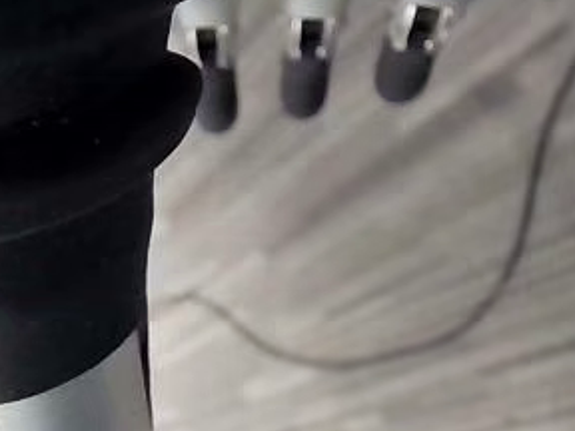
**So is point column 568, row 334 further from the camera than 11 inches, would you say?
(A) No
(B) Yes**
(B) Yes

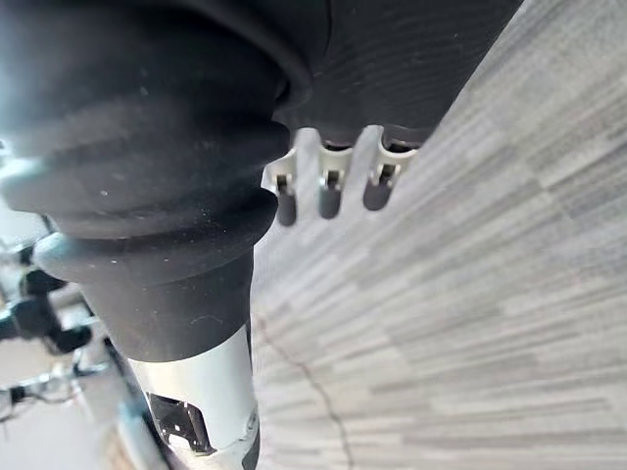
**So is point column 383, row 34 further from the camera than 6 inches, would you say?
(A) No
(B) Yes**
(A) No

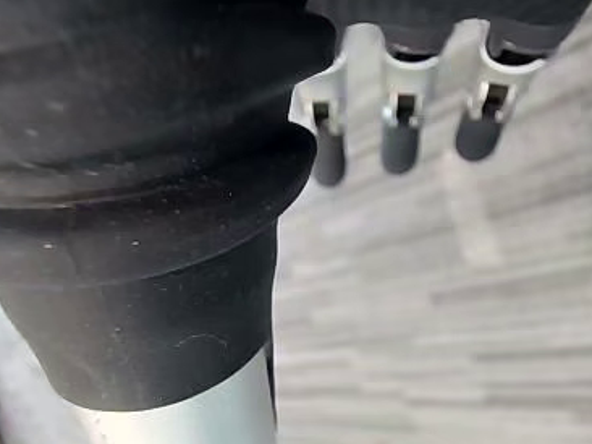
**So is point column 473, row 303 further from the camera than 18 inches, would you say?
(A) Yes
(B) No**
(A) Yes

